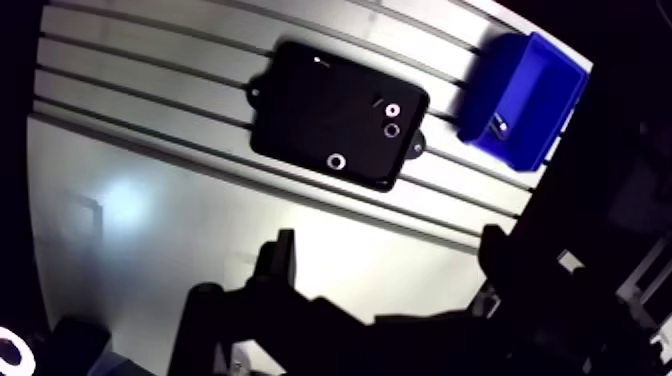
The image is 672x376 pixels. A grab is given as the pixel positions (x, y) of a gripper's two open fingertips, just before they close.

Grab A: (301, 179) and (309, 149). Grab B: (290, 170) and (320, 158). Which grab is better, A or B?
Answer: A

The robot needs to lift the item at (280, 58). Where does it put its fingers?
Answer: [[311, 178], [320, 155]]

